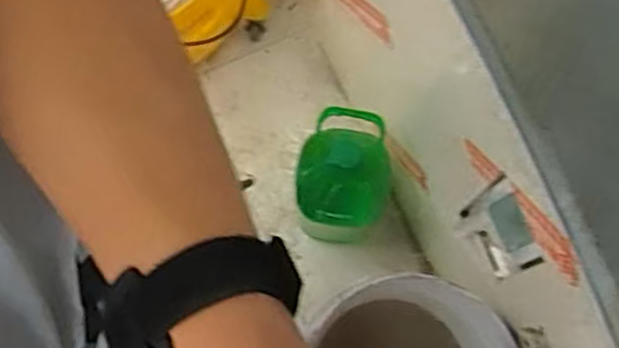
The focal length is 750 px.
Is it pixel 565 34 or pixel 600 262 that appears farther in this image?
pixel 600 262

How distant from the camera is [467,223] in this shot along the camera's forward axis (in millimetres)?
1037

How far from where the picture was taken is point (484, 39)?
2.459 feet

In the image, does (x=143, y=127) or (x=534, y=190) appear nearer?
(x=143, y=127)

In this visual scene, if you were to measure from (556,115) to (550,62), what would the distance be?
54mm

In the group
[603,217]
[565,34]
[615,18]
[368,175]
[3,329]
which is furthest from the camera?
[368,175]

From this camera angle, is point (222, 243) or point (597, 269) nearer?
point (222, 243)

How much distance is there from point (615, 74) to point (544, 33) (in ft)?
0.334

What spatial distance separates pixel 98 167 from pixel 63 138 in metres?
0.019

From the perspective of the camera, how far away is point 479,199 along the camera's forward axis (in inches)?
39.85

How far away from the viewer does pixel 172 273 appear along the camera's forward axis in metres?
0.235

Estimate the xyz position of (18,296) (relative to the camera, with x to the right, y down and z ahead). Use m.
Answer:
(-0.120, 0.051, 0.303)

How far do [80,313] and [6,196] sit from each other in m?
0.071

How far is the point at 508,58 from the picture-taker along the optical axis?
72.1 cm

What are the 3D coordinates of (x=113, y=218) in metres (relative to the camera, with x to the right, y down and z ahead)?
(-0.066, 0.015, 0.249)

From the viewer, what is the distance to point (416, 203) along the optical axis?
1.277 meters

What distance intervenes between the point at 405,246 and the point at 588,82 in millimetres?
845

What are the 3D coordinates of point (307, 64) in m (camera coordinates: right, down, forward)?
(-0.004, -0.219, 1.494)

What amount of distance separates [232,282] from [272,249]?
2.6 centimetres

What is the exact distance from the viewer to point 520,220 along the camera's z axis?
829 millimetres

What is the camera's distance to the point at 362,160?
1.073 metres

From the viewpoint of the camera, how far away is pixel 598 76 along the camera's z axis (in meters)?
0.579

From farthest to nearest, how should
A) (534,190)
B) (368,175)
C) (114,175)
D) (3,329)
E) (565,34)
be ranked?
(368,175)
(534,190)
(565,34)
(3,329)
(114,175)
